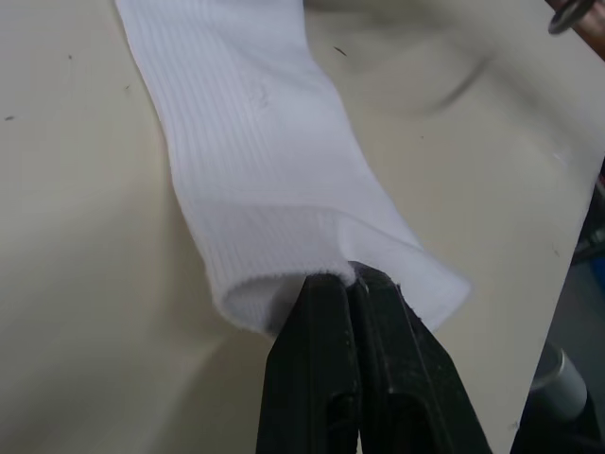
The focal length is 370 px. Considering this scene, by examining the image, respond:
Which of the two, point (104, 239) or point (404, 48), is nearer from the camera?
point (104, 239)

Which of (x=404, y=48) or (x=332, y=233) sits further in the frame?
(x=404, y=48)

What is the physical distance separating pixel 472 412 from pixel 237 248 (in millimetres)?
55

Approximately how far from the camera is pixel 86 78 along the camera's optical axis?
0.361ft

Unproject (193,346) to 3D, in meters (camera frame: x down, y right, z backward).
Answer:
(0.029, -0.026, -0.089)

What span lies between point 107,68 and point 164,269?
6.7 centimetres

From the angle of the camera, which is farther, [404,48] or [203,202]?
[404,48]

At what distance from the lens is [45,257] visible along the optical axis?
8.8cm

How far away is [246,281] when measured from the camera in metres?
0.079

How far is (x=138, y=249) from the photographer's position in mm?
97

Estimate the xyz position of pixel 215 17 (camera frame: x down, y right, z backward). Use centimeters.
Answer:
(-7.5, -3.2, -13.3)

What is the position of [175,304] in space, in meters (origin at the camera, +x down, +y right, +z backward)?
(0.019, -0.032, -0.092)

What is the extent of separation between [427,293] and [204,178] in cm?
7.1

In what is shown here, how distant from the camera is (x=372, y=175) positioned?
0.462 feet

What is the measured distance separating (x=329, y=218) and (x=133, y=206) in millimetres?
54

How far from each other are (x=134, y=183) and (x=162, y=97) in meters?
0.029

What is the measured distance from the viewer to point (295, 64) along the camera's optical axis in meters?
0.146

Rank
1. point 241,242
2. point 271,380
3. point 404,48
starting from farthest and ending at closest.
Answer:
point 404,48
point 241,242
point 271,380

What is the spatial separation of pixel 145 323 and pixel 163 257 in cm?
1.8

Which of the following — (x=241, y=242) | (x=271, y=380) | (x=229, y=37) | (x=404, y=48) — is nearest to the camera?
(x=271, y=380)

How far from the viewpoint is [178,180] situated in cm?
10.0

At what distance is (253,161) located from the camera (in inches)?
4.38

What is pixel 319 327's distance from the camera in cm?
6.5
